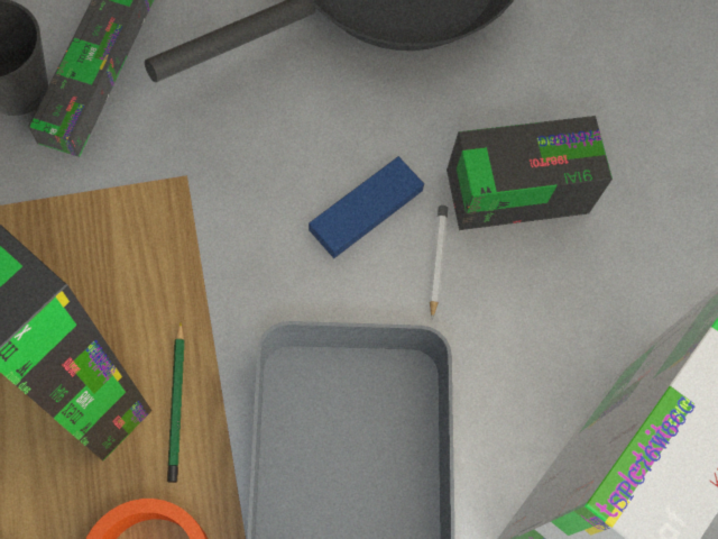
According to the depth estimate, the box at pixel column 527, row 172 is 83.8 cm from the camera.
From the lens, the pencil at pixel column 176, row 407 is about 81.9 cm away.
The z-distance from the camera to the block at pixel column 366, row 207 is 88.2 cm.
